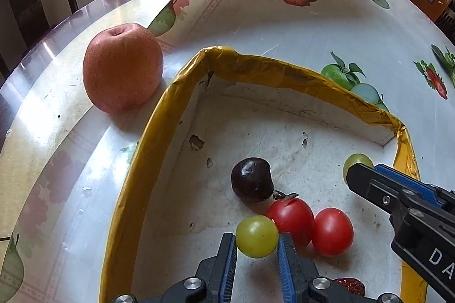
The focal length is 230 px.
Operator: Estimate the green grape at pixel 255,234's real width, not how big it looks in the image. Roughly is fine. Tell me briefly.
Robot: Somewhere near 2 cm.
